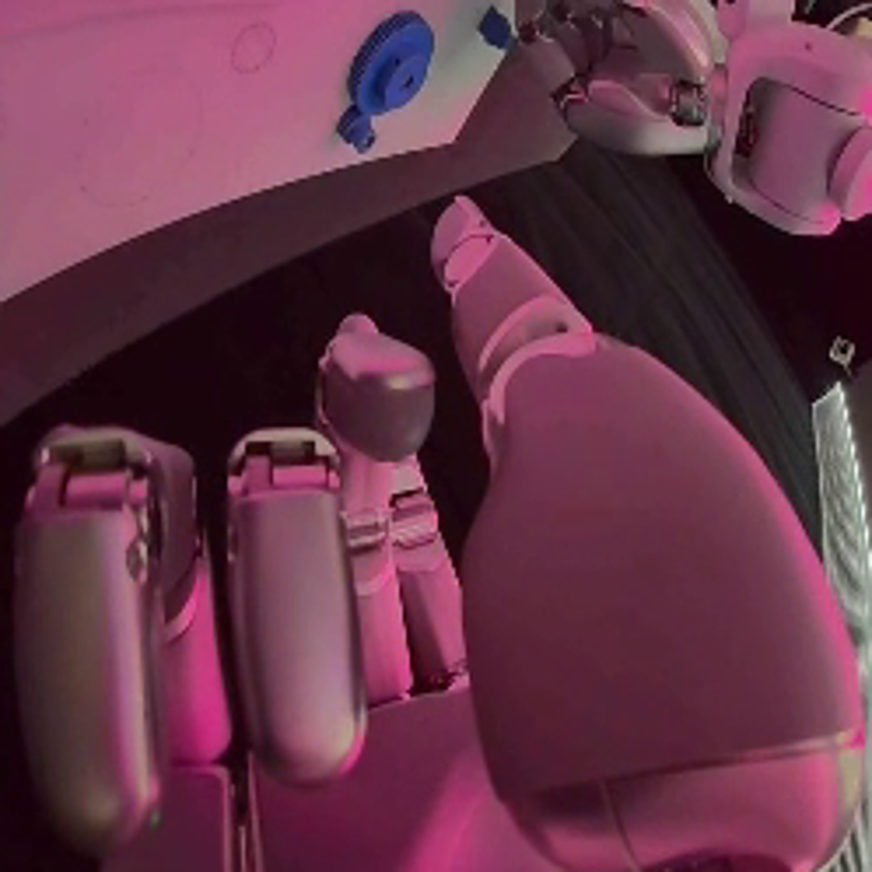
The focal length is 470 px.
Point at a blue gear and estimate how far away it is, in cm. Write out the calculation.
Pixel: (393, 61)
Endpoints: (355, 103), (429, 29)
Size in pixels = sqrt((429 - 355)**2 + (103 - 29)**2) = 105 px
True size ~ 5.8 cm
Distance = focal length * true size / size in pixels = 470 * 5.8 / 105 = 26.0 cm
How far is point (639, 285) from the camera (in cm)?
154.4
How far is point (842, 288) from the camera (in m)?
1.947
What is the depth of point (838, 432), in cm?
181.3
